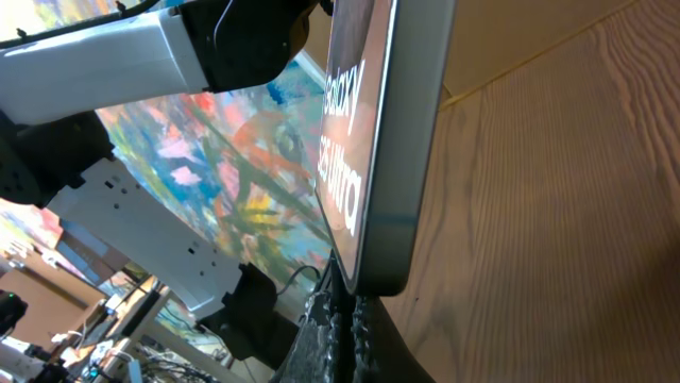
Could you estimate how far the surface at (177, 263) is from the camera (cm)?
Roughly 37.0 cm.
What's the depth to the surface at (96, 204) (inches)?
I'd estimate 12.9 in.
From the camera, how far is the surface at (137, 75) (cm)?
Around 23.4 cm.
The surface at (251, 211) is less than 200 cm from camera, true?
Yes.
